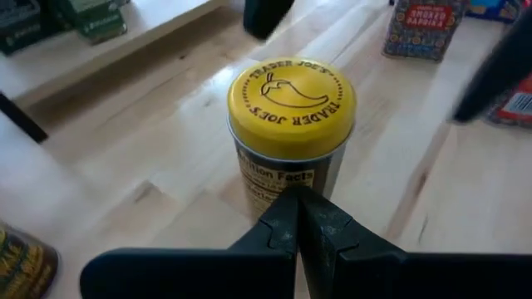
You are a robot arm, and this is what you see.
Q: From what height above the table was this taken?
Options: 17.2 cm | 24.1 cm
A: 17.2 cm
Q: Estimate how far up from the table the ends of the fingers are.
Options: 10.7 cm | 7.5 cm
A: 7.5 cm
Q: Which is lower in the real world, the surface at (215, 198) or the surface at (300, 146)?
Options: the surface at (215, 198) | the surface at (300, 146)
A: the surface at (215, 198)
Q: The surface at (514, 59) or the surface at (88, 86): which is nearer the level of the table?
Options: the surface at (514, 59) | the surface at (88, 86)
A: the surface at (88, 86)
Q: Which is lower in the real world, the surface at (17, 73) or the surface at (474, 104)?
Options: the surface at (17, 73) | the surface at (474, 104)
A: the surface at (17, 73)
